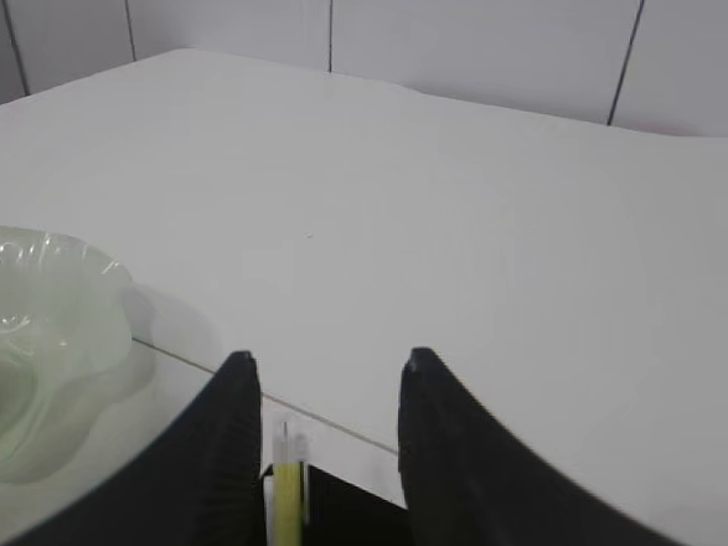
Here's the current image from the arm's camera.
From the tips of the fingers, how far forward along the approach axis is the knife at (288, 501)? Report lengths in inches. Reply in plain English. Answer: Projected onto the approach axis, the distance from the fingertips to the knife at (288, 501) comes to 1.6 inches.
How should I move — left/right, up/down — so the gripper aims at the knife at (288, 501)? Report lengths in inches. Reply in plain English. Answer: To center the knife at (288, 501) on the tool axis, the gripper moves 0.5 inches left and 3.1 inches down.
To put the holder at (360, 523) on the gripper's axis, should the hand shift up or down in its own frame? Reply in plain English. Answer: For pointing at the holder at (360, 523), the required vertical shift in the end effector's frame is down.
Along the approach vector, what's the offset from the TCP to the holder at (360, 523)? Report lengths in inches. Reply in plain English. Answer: The holder at (360, 523) lies ahead of the gripper tips, along the gripper axis, by 1.5 inches.
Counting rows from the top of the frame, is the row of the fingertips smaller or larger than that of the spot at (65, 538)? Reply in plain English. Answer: The row number is smaller for the fingertips.
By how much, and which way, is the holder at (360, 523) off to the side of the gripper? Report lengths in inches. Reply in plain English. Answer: The left/right displacement of the holder at (360, 523) relative to the tool tip is 0.4 inches right.
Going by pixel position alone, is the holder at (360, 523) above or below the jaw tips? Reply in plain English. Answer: In the photo, the holder at (360, 523) is below the jaw tips.
